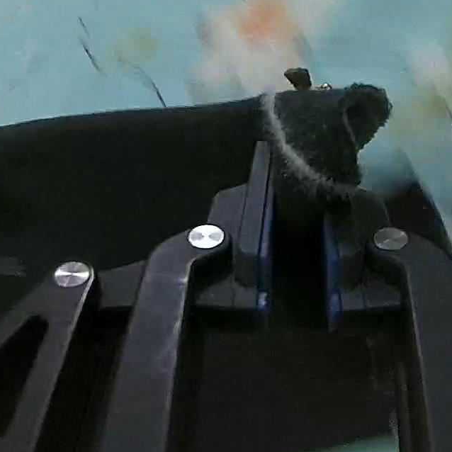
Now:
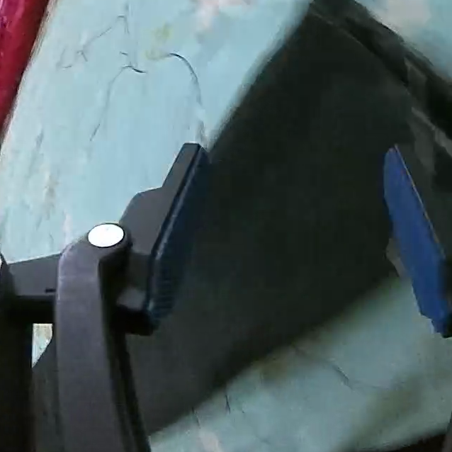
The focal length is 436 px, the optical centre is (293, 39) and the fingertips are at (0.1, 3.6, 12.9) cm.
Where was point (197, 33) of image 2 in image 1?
[191, 81]
